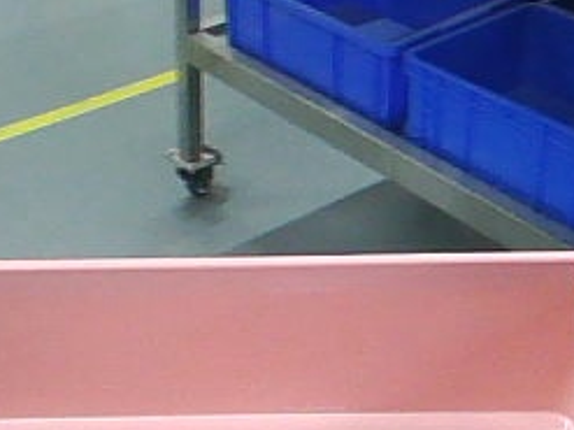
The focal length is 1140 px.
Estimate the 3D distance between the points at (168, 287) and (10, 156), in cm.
210.4
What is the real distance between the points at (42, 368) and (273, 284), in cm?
10.7
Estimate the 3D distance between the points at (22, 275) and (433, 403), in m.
0.192
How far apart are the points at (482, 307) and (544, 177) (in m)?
1.263
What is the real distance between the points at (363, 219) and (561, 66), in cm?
64.5
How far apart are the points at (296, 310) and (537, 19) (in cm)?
150.8
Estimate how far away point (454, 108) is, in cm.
178.5
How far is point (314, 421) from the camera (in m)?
0.502
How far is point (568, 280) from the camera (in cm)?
45.5
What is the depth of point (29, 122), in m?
2.772
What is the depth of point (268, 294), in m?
0.452
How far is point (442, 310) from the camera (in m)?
0.462
